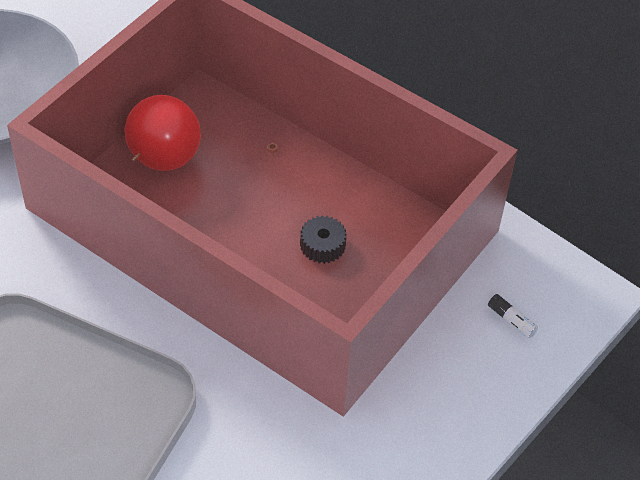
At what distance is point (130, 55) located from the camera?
1.278 metres

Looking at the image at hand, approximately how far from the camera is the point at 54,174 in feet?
3.923

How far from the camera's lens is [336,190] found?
130.9cm

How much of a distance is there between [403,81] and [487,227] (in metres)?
0.652

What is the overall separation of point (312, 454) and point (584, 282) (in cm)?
31.9

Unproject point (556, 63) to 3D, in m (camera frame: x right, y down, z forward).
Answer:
(0.291, -0.217, 1.629)

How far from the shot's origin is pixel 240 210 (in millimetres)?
1289

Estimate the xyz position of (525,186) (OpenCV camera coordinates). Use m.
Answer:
(0.282, -0.073, 1.818)

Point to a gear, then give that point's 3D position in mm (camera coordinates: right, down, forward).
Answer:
(323, 239), at (3, 0, 1248)

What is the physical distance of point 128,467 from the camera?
1117 millimetres

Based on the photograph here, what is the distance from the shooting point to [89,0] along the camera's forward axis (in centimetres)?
146.5

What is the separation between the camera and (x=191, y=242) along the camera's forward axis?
3.670ft

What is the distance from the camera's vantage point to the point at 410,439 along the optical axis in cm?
114.6

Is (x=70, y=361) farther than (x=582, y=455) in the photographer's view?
No

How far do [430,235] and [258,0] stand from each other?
93.9 centimetres

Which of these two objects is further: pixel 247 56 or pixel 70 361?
pixel 247 56

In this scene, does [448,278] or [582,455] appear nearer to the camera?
[448,278]

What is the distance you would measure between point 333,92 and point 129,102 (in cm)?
20.7
